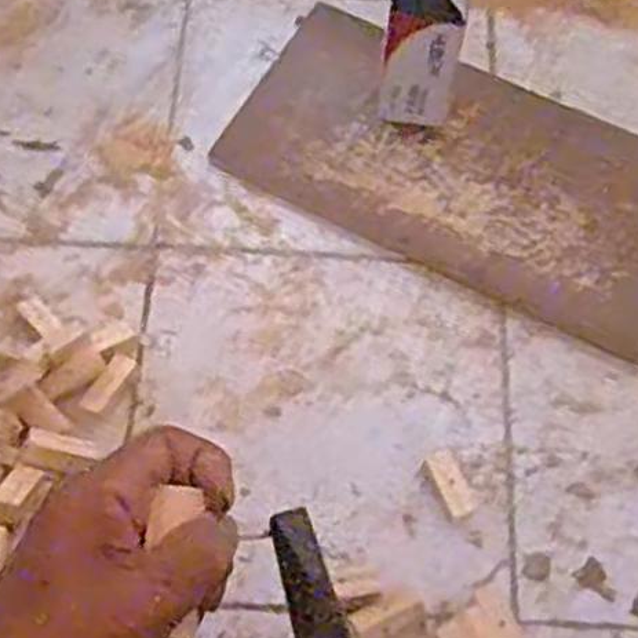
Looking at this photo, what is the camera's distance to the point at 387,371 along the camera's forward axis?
0.795m

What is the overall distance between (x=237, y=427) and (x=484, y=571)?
216 mm

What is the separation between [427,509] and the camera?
743 mm

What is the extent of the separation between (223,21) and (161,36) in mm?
62

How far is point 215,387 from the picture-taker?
2.546 ft

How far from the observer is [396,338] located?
2.651 ft

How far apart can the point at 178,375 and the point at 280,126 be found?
0.251m

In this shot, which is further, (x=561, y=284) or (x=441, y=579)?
(x=561, y=284)

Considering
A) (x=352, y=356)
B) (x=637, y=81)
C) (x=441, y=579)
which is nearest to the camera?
(x=441, y=579)

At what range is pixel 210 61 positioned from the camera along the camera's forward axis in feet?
3.006

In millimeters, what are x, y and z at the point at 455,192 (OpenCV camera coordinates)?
(119, -111, 847)

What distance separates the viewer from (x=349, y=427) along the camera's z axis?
77.0 centimetres

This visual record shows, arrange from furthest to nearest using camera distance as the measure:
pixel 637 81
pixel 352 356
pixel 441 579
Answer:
pixel 637 81 > pixel 352 356 > pixel 441 579

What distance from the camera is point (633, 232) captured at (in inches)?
32.49

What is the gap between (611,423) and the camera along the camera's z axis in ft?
2.532

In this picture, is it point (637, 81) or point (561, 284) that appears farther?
point (637, 81)

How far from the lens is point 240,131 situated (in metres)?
0.875

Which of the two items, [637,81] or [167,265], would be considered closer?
[167,265]

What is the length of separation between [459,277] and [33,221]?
0.371 metres

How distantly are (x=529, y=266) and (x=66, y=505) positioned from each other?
580mm

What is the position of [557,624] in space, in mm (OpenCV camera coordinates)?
(175, 225, 713)

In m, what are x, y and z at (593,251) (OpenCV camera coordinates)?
(0.232, -0.057, 0.822)

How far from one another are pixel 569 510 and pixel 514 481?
0.046 metres
